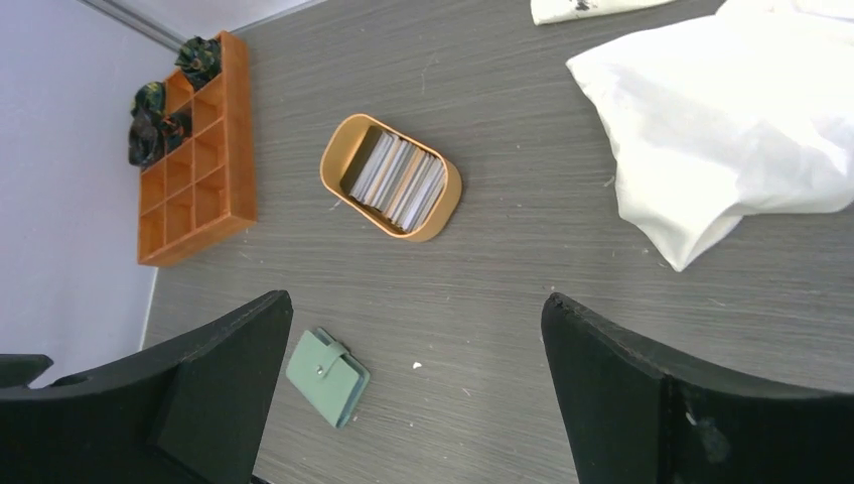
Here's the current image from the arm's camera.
For the oval tan tray near x=445, y=206 to get to the white cloth near x=724, y=131, it must be dragged across the image to the right.
The green holder near x=326, y=376, compared to the white cloth near x=724, y=131, appears on the left side in the image.
Toward the green holder near x=326, y=376, the oval tan tray near x=445, y=206 must move in the image in this vertical direction: down.
